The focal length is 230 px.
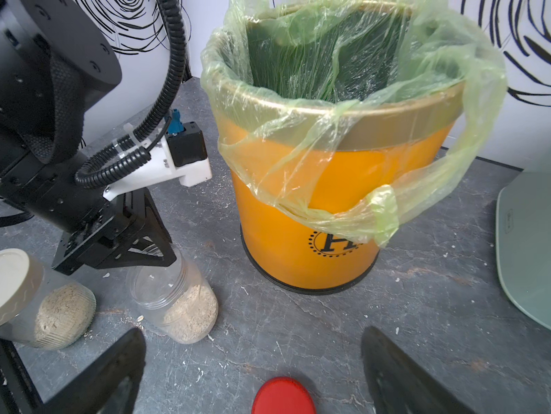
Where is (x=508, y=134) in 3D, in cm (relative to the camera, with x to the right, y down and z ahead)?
(44.0, -12.9, 48.3)

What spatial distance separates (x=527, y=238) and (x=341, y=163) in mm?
315

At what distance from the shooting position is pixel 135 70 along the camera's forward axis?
2.195 ft

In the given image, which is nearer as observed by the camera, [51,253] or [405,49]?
[405,49]

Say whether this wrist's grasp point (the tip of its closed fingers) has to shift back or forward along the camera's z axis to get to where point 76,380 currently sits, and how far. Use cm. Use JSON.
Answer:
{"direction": "back", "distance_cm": 3.4}

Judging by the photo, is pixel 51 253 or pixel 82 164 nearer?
pixel 82 164

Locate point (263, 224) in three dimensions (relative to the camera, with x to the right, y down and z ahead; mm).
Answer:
(-14, 18, 258)

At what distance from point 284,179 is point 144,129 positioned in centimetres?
9.8

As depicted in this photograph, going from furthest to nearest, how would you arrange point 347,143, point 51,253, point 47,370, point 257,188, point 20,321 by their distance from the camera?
point 51,253, point 47,370, point 20,321, point 257,188, point 347,143

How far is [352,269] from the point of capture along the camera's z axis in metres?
0.306

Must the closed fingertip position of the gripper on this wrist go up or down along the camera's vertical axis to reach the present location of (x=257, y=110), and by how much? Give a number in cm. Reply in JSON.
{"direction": "up", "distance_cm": 10.8}

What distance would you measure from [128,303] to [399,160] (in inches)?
15.24

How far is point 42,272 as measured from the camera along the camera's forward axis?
0.246 meters

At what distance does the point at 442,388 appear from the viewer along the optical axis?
0.068 m

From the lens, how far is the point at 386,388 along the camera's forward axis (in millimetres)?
85

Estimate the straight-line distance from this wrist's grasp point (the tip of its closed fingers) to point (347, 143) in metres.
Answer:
0.113

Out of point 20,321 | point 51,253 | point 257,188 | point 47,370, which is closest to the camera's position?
point 257,188

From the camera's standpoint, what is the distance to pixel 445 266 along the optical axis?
1.201 feet

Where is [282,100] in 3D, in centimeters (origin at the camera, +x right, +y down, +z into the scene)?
(0.3, -6.1, 14.3)

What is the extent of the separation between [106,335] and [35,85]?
1.058 ft

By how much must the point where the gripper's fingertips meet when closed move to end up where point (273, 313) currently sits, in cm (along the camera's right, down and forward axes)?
(0.5, 8.9, 23.1)

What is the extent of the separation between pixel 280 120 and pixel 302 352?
27.3 centimetres

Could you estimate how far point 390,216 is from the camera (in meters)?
0.178

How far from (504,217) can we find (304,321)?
33.0 centimetres

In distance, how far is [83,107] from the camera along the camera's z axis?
0.395ft

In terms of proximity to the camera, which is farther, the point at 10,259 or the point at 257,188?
the point at 10,259

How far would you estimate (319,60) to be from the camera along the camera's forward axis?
301mm
